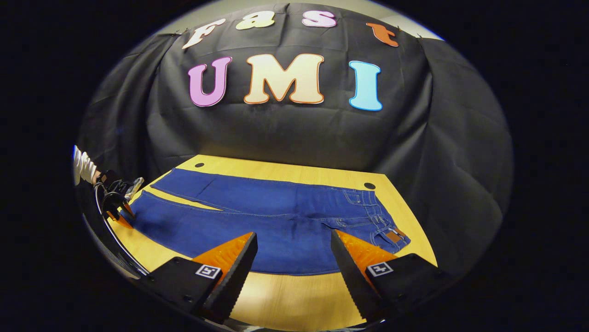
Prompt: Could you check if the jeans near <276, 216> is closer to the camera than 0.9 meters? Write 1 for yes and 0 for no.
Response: 1

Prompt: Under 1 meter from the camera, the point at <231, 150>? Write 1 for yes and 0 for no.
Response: 1

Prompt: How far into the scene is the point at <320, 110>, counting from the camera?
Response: approx. 0.666 meters

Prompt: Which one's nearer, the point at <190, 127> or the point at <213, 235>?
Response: the point at <213, 235>

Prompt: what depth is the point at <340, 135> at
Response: approx. 0.708 meters

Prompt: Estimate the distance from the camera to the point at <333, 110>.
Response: approx. 0.660 meters

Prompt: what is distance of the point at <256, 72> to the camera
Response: approx. 0.596 meters

